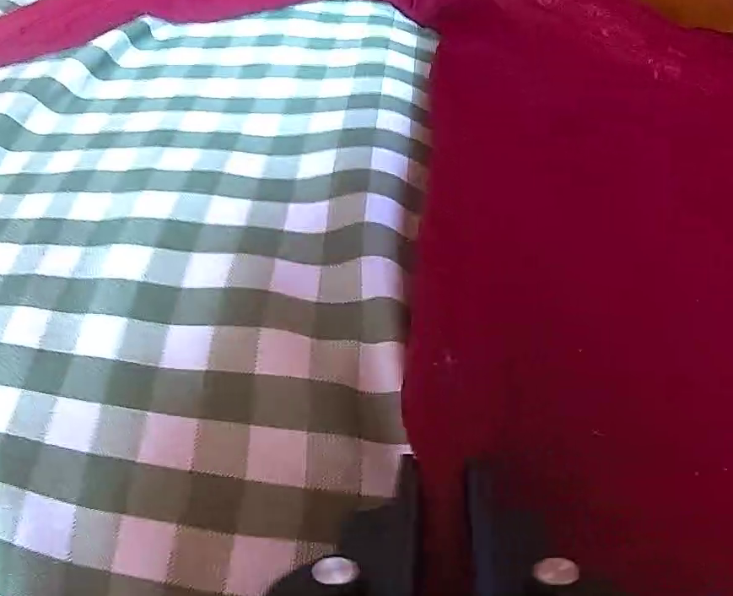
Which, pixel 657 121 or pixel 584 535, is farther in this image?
pixel 657 121

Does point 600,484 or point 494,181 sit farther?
point 494,181

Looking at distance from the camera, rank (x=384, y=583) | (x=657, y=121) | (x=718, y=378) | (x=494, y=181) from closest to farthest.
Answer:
(x=384, y=583) → (x=718, y=378) → (x=494, y=181) → (x=657, y=121)

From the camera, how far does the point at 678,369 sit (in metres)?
0.13

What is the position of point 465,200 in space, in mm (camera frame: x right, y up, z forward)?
(31, 31, 162)

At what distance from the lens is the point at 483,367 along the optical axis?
0.418ft

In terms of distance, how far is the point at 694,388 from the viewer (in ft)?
0.41

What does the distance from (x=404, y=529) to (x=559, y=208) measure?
117 millimetres

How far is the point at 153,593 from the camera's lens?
93 mm

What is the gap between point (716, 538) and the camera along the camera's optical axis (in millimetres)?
99

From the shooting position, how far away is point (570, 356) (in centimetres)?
12.9

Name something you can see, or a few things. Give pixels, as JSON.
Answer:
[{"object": "green-and-white checked cloth", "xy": [99, 306]}]

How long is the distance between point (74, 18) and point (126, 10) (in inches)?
1.44

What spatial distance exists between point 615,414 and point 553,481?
1.03 inches

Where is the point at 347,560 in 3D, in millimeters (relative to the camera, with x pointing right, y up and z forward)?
(-4, -42, 76)

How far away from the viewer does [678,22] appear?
1.297ft

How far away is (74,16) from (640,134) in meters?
0.33

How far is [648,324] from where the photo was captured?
13.5cm
